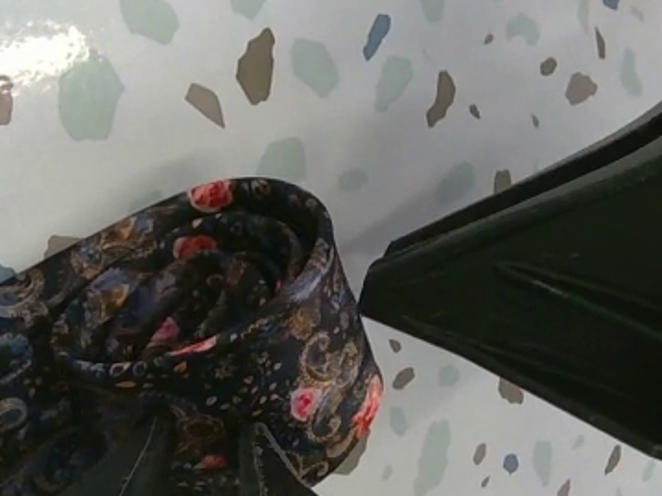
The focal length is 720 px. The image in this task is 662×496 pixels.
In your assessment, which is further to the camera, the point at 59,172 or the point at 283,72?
the point at 283,72

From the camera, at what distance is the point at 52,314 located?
158 millimetres

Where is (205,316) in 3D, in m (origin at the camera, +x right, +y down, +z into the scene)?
(-0.029, 0.016, 0.162)

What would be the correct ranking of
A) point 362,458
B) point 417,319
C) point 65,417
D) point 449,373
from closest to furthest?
point 65,417
point 417,319
point 362,458
point 449,373

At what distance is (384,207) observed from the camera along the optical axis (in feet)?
0.762

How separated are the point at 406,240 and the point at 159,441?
0.325 feet

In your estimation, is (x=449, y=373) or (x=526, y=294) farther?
(x=449, y=373)

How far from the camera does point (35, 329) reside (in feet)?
0.508

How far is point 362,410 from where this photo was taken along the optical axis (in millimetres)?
162

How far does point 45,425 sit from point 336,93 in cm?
12.5

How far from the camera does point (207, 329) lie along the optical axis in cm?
15.9

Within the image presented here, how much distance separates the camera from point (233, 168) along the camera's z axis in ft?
0.637

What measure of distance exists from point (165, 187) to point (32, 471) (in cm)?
7.6

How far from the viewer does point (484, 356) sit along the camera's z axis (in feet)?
0.573

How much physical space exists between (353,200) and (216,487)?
0.104 m

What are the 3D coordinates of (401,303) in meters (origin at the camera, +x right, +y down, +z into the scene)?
(0.017, 0.014, 0.180)

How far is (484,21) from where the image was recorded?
25.9 cm

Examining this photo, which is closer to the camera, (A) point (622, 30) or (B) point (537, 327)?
(B) point (537, 327)

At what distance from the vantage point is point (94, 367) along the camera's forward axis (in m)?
0.143

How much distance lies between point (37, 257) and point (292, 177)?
0.077 meters

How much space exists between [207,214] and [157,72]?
38 mm

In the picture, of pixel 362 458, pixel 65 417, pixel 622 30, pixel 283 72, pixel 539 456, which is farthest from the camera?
pixel 622 30

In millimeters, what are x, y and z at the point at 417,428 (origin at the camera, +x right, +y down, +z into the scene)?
(29, 62, 247)
